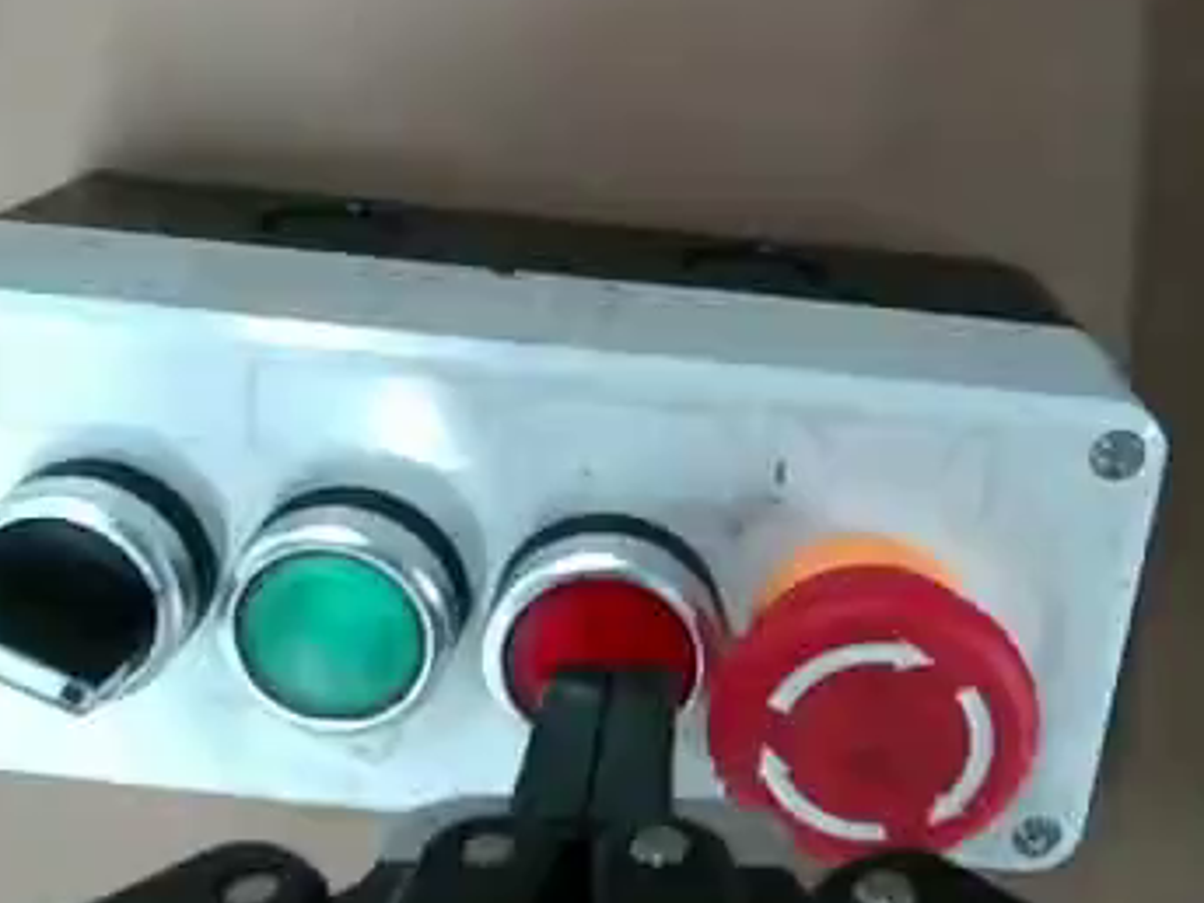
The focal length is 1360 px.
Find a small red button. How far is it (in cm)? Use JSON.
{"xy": [603, 624], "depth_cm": 16.4}
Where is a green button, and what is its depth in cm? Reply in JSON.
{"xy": [330, 624], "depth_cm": 16.5}
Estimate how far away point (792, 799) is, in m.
0.16
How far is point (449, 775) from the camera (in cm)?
17.8
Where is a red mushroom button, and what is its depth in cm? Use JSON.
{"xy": [873, 708], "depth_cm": 15.7}
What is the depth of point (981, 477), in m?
0.17
